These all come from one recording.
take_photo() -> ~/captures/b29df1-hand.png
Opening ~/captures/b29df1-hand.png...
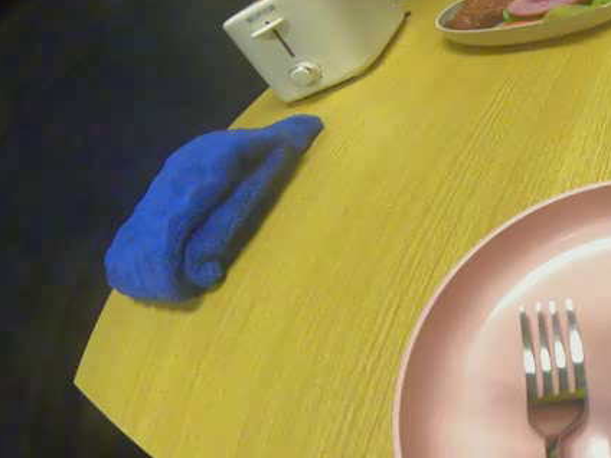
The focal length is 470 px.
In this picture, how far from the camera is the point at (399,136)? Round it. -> Measured from the camera, the point at (399,136) is 37 cm away.
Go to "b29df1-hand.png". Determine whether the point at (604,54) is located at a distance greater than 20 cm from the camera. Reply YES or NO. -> YES
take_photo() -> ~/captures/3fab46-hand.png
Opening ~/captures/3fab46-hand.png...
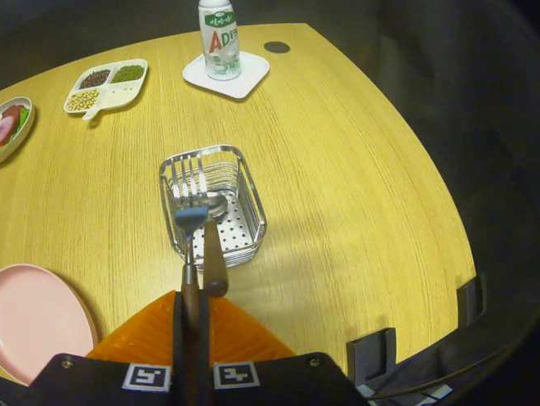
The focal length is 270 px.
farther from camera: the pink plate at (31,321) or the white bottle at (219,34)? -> When the pink plate at (31,321) and the white bottle at (219,34) are compared by camera distance, the farther is the white bottle.
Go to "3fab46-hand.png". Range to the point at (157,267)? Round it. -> Relative to the camera, the point at (157,267) sits at a depth of 26 cm.
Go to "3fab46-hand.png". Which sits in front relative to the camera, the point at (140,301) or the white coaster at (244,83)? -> Measured from the camera, the closer of the point at (140,301) and the white coaster at (244,83) is the point at (140,301).
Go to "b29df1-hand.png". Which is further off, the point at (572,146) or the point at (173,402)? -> Out of the point at (572,146) and the point at (173,402), the one further from the camera is the point at (173,402).
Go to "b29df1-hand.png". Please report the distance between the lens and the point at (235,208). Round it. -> From the lens, the point at (235,208) is about 38 cm away.
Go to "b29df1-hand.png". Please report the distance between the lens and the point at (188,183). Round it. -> The picture puts the point at (188,183) at a depth of 40 cm.
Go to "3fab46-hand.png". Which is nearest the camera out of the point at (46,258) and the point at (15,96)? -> Comparing the point at (46,258) and the point at (15,96), the smaller distance from the camera belongs to the point at (46,258).
